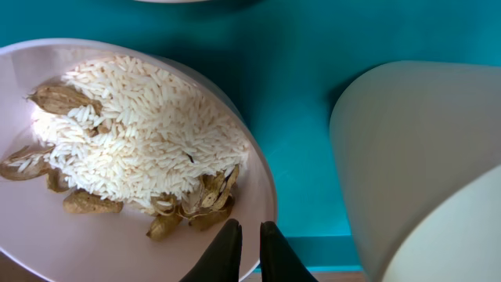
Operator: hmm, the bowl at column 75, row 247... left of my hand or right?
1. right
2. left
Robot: 2.
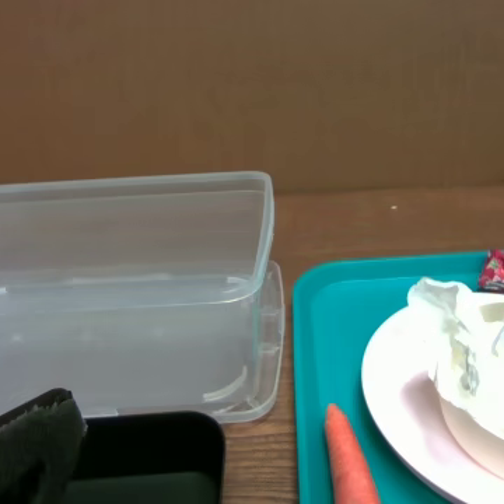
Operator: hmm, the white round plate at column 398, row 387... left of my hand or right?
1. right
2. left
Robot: 1.
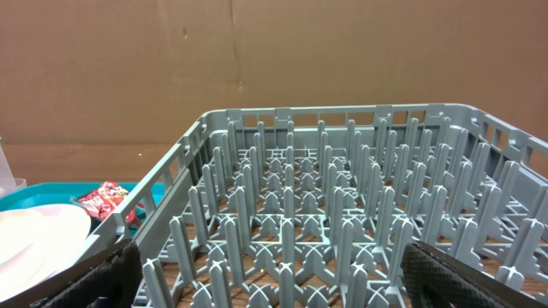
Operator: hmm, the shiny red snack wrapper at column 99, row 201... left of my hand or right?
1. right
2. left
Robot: 2.
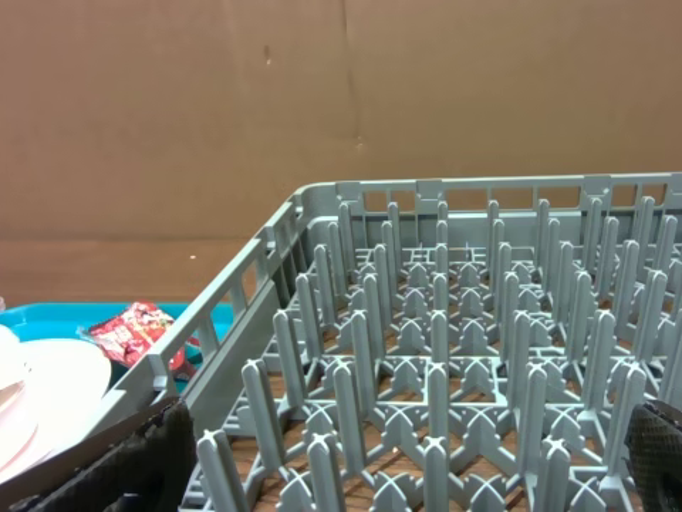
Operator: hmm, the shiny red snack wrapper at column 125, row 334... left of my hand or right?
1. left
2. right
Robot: 1.
